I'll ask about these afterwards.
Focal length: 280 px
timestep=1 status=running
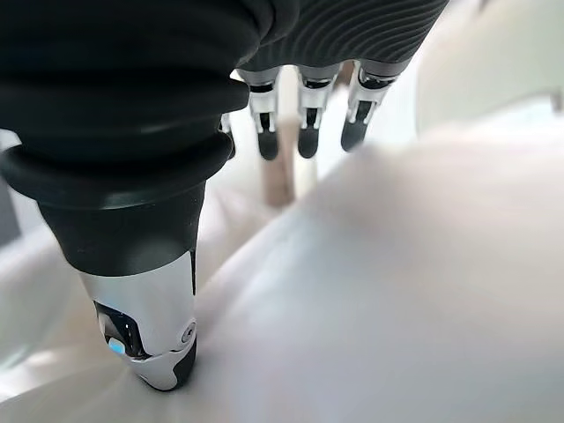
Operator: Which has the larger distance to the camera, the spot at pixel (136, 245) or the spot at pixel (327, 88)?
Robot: the spot at pixel (327, 88)
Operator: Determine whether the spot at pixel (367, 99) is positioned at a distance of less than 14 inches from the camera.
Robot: yes
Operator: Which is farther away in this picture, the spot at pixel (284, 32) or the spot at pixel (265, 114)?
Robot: the spot at pixel (265, 114)
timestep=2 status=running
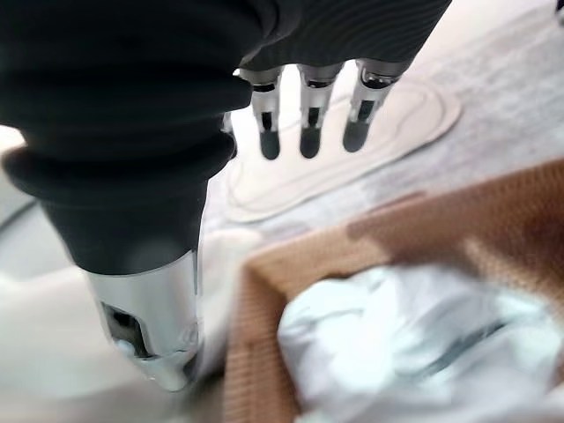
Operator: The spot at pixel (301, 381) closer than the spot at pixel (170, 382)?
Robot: no
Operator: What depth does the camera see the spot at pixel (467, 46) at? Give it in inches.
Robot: approx. 35.4 inches
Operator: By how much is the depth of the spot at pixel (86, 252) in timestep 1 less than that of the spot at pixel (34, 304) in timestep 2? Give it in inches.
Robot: 7.3 inches
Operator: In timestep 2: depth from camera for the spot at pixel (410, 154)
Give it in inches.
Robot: approx. 27.3 inches
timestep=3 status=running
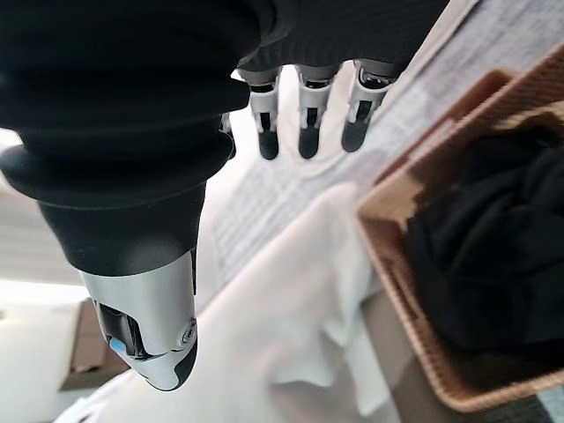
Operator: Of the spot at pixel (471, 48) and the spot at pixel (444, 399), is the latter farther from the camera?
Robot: no
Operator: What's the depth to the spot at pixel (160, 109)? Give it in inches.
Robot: approx. 1.9 inches
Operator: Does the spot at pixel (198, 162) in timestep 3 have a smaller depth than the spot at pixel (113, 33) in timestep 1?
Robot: no
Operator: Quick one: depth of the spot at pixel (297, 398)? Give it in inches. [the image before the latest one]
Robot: approx. 11.0 inches
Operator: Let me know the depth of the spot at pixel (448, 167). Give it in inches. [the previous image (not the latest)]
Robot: approx. 24.5 inches
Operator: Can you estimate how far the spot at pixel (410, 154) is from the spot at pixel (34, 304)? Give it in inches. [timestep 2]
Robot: approx. 29.7 inches
